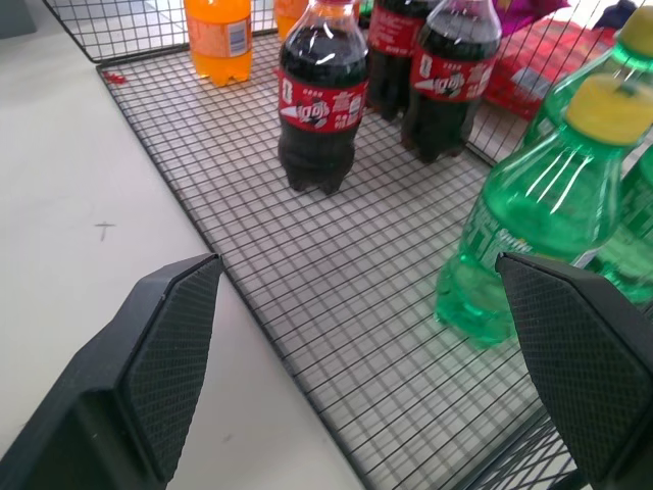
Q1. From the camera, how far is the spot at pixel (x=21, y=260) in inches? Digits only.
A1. 10.4

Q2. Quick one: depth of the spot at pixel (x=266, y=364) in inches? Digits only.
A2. 9.3

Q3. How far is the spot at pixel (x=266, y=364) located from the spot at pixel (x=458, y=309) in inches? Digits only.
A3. 4.7

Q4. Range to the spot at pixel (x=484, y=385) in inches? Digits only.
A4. 9.6

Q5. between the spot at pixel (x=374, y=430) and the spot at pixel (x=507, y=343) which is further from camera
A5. spot at pixel (x=507, y=343)

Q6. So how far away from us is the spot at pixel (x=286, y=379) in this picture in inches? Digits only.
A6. 9.2

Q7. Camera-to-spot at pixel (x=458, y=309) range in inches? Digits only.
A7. 9.5

